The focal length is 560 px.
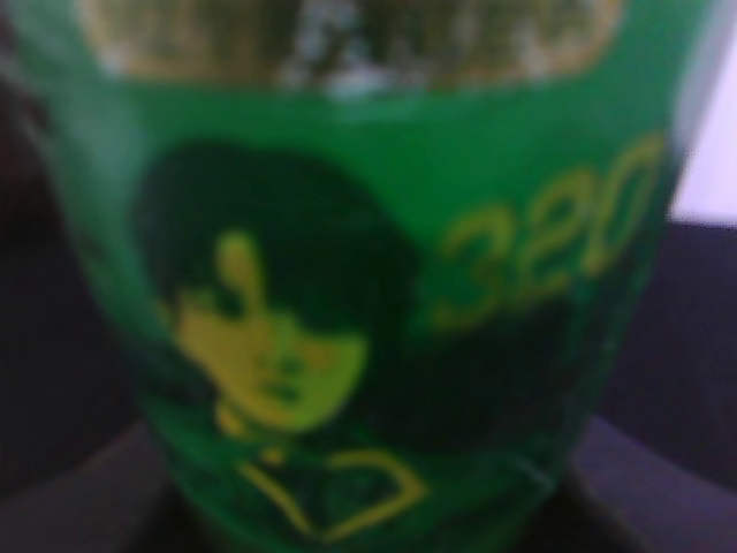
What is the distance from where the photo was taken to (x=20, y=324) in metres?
0.170

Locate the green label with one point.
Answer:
(347, 289)
